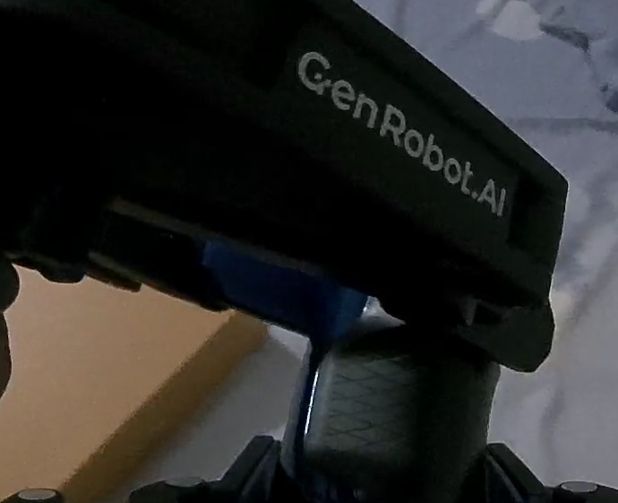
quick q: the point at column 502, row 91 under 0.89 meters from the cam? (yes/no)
yes
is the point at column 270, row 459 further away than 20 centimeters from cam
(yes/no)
no
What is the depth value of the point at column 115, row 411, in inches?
Estimated at 13.3 inches.
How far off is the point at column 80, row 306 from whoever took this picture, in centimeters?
About 37.6 centimeters.
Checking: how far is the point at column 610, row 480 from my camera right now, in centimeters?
That's 38.6 centimeters.
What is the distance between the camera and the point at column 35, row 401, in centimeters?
Depth: 33.7 centimeters.
